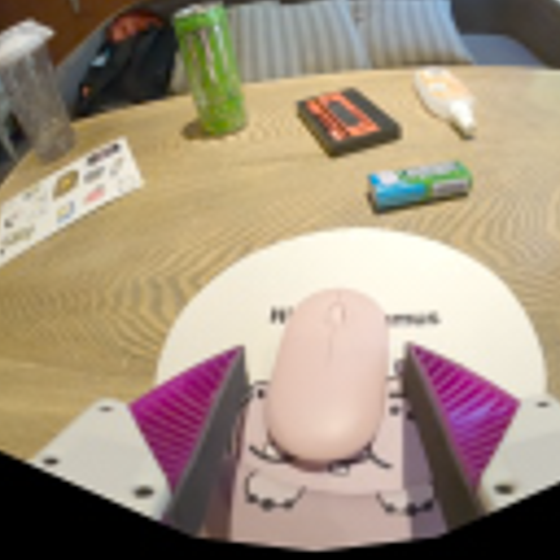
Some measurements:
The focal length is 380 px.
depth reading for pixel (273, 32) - 99.8 centimetres
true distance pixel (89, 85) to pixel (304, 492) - 134.0 centimetres
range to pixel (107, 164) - 43.2 centimetres
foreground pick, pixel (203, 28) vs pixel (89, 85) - pixel (203, 28)
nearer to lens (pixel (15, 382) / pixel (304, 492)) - pixel (304, 492)
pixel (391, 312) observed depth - 22.6 centimetres
